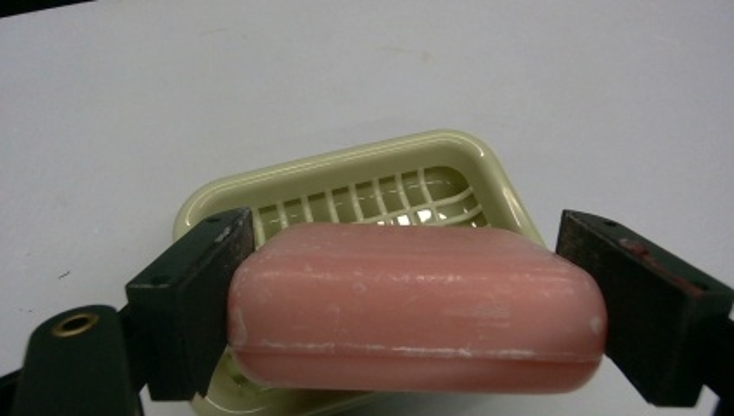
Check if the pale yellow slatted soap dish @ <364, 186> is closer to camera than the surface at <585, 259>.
No.
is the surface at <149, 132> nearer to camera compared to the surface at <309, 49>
Yes.
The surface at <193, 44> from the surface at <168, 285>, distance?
20.6 cm.
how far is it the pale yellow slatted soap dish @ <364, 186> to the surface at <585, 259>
8.7 cm.
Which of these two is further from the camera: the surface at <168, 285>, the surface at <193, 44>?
The surface at <193, 44>.
